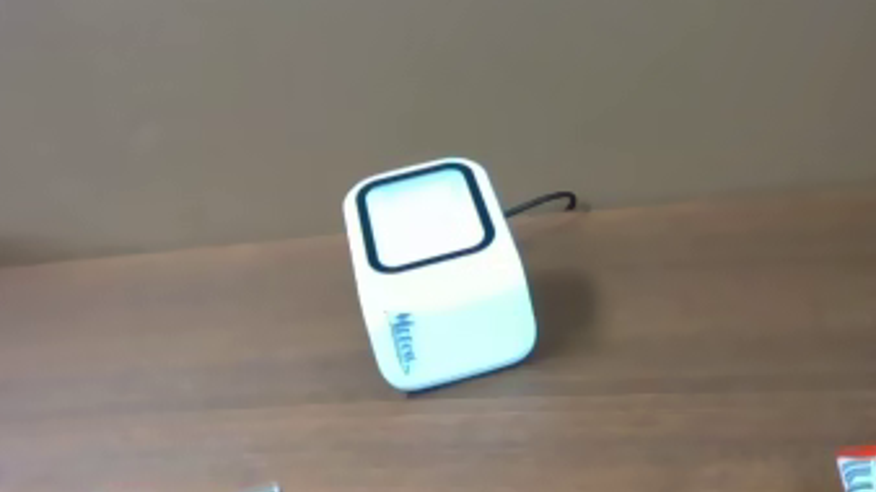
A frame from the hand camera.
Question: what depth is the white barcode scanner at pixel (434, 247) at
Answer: 0.467 m

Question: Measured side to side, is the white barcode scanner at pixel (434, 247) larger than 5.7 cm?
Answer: yes

